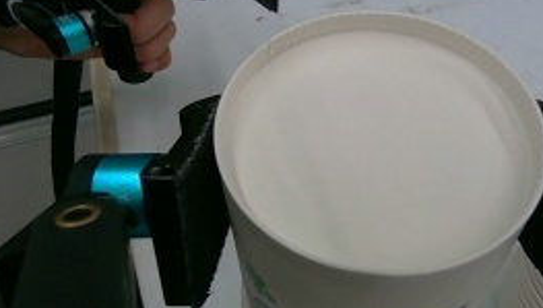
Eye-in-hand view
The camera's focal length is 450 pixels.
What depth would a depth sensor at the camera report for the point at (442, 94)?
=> That's 3.5 inches.
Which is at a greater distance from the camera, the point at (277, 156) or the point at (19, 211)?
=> I think the point at (19, 211).
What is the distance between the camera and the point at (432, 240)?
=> It's 2.8 inches away.
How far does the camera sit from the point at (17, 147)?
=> 54.8 inches or so.
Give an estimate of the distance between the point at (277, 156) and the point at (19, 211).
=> approx 50.9 inches
